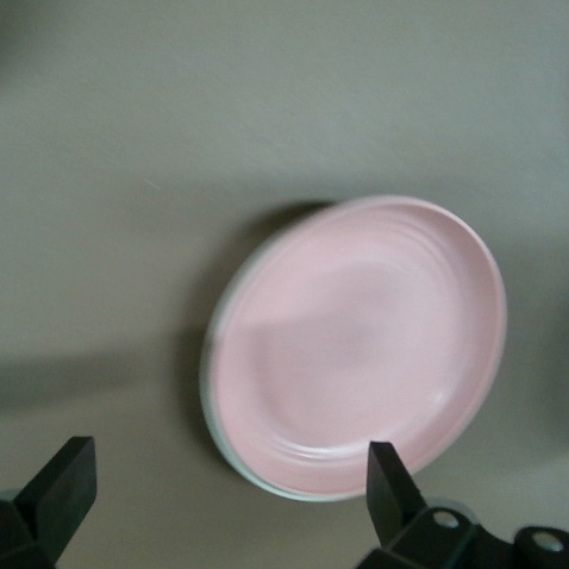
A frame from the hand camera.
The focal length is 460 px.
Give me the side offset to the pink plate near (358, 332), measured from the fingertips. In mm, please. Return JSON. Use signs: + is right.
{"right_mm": 72}
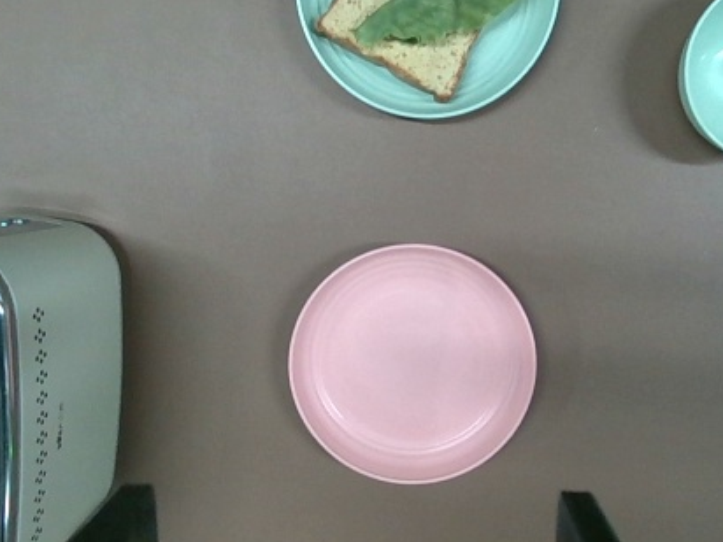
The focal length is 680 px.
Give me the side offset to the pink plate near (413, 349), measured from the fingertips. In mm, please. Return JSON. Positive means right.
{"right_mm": 20}
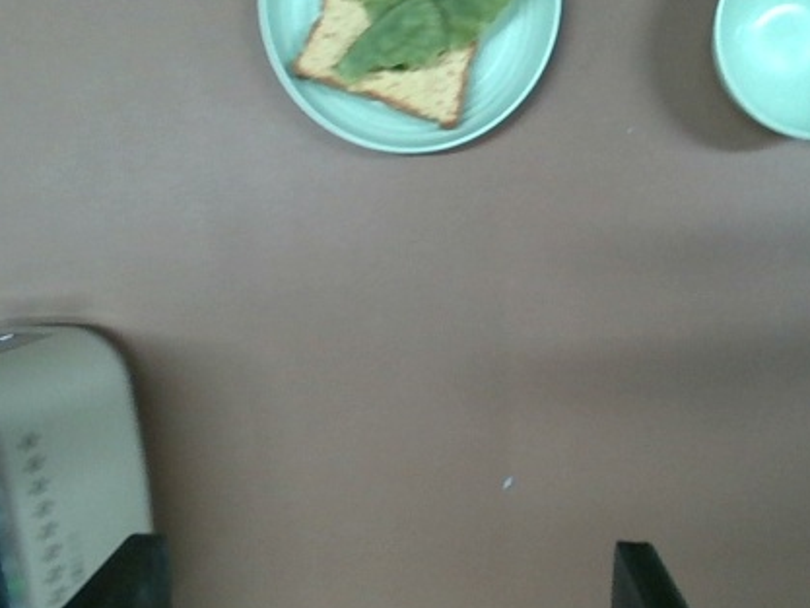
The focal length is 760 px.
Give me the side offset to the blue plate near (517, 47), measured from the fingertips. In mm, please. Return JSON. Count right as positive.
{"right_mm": 63}
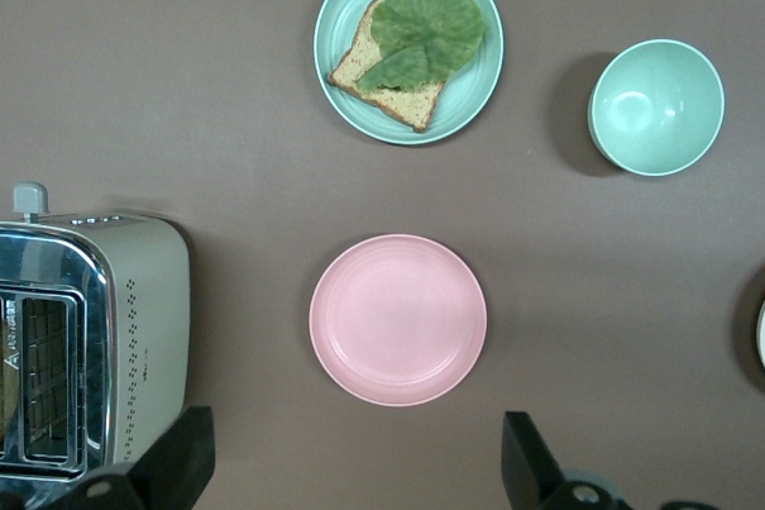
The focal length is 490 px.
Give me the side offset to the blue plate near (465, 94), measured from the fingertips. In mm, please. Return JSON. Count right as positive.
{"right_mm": 93}
